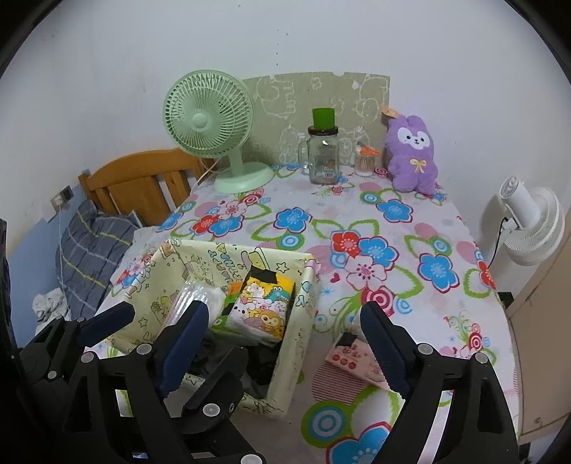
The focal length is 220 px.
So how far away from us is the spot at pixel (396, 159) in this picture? 0.462 m.
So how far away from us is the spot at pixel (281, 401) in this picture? 0.131 m.
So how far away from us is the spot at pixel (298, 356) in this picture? 0.170 m.
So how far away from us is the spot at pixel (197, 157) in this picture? 0.651 m.
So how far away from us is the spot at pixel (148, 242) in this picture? 0.437 m.
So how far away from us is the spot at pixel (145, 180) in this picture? 0.768 m.
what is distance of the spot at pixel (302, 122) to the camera 0.560 m.
